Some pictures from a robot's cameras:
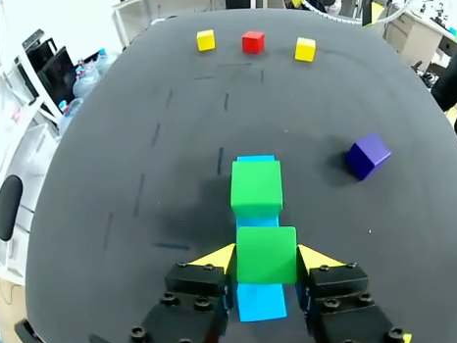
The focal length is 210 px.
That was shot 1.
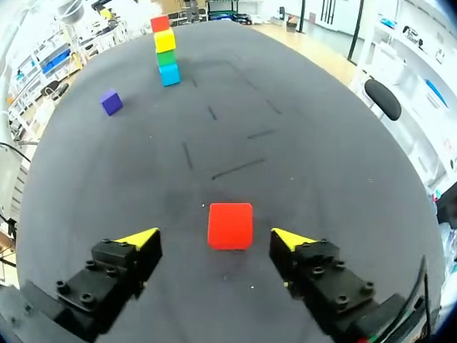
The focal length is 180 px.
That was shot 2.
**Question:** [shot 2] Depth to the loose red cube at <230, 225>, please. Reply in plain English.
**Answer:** Its depth is about 114mm.

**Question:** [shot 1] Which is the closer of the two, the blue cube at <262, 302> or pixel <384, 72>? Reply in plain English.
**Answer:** Closer: the blue cube at <262, 302>

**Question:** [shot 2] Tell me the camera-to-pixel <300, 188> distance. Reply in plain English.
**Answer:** That's 160mm.

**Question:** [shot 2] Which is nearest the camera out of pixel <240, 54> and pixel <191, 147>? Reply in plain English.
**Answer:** Pixel <191, 147> is closer to the camera.

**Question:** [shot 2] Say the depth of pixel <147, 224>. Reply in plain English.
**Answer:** Maybe 142mm.

